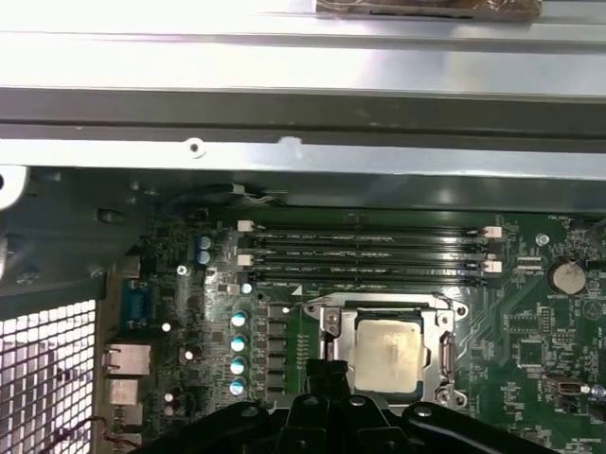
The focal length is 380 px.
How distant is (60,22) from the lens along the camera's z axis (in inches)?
10.48

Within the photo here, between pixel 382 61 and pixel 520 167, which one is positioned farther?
pixel 382 61

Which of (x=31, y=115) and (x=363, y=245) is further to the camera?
(x=363, y=245)

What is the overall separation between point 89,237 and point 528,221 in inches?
9.72

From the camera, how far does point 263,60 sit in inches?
10.65

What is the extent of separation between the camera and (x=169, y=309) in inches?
9.27

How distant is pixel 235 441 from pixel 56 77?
0.283 metres

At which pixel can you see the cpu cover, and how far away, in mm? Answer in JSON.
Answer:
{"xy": [440, 343], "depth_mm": 229}

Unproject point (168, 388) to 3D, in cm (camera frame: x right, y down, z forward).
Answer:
(-8.3, 9.8, 23.3)

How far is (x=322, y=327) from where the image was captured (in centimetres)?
23.1

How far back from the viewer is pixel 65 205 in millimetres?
128

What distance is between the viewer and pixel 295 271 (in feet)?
0.773

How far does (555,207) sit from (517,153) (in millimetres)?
165

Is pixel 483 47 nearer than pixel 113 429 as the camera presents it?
No

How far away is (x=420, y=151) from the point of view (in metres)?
0.090

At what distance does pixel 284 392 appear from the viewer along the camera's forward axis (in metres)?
0.232

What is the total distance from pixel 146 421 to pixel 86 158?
194mm

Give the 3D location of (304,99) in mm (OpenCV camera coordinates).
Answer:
(1, -31, 89)
